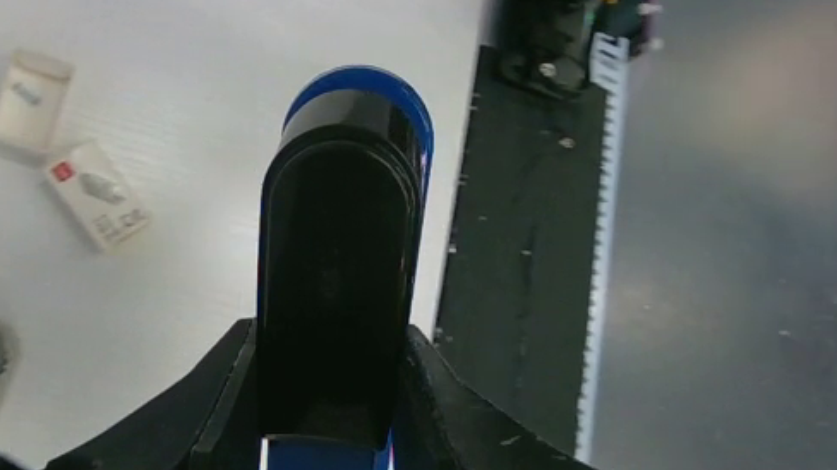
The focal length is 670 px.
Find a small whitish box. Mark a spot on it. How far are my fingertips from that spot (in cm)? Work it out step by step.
Where the fingertips would meet: at (325, 343), depth ≈ 14.9 cm
Small whitish box: at (81, 174), depth ≈ 34.2 cm
Forward = object depth − fingertip depth = 34.2 − 14.9 = 19.3 cm
Right of the fingertips ≈ -12.3 cm
Down from the fingertips ≈ -6.1 cm
Straight-line distance = √(forward² + right² + down²) = √(19.3² + (-12.3)² + (-6.1)²) = 23.7 cm
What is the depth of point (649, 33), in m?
0.527
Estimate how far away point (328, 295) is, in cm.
11.6
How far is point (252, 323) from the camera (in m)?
0.143
